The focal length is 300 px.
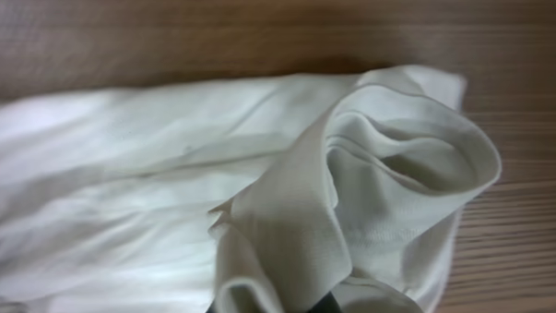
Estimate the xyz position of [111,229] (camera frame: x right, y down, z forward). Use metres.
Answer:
(-0.086, 0.038, 0.154)

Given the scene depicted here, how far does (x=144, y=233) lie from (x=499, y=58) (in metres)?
0.207

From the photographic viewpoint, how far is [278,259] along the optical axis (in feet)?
0.271

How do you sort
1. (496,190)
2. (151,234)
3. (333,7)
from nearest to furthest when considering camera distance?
1. (333,7)
2. (151,234)
3. (496,190)

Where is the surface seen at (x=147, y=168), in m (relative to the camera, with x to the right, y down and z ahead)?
(-0.066, 0.006, 0.153)

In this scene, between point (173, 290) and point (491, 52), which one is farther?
point (173, 290)

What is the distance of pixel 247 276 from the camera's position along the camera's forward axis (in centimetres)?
7.4

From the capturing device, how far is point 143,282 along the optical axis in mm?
167

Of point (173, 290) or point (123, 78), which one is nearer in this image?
point (123, 78)

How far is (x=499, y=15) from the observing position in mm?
146

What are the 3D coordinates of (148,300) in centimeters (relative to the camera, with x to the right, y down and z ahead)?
(-7.6, 8.4, 17.4)

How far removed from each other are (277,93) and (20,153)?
12.6 centimetres

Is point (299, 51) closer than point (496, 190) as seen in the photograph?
Yes

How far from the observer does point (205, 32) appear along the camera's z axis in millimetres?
136

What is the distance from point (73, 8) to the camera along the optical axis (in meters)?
0.128

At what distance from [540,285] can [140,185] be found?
0.296m

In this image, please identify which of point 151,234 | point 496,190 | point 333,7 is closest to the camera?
point 333,7

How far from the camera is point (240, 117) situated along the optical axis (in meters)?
0.147

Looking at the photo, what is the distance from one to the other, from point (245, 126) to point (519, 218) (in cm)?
19.4

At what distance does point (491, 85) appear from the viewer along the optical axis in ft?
0.524

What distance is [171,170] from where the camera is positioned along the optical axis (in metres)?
0.154

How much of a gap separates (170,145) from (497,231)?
218 mm

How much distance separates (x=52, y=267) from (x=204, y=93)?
12.0 centimetres
